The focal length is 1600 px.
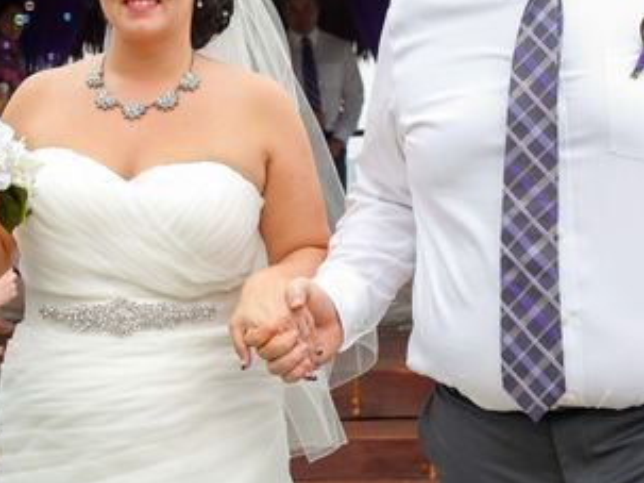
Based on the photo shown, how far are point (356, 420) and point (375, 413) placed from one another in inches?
3.3

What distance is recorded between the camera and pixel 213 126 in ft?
11.4

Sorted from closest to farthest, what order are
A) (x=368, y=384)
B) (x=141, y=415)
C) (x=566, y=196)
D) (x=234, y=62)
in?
1. (x=566, y=196)
2. (x=141, y=415)
3. (x=234, y=62)
4. (x=368, y=384)

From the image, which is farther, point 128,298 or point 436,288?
point 128,298

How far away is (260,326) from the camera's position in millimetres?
2786

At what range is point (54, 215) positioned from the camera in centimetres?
337

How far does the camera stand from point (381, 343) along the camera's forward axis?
7.61 m

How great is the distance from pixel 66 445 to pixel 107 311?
0.29 meters

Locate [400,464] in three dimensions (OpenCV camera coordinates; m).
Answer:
(0.32, 0.91, 6.61)

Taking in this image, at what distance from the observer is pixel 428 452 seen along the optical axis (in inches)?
111

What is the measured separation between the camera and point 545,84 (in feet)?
8.51

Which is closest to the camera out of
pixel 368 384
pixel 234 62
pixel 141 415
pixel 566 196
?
pixel 566 196

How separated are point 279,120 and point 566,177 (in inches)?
41.7

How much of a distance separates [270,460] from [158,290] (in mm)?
436

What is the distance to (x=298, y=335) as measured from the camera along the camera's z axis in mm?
2784

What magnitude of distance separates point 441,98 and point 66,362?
3.52 ft

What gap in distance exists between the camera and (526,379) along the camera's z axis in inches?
101

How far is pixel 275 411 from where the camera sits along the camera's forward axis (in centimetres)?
347

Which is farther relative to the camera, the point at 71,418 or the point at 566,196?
the point at 71,418

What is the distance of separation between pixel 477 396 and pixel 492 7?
659 millimetres

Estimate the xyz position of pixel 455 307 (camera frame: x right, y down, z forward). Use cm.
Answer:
(22, 11, 267)

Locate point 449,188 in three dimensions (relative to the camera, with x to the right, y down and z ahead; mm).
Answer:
(213, -89, 2692)
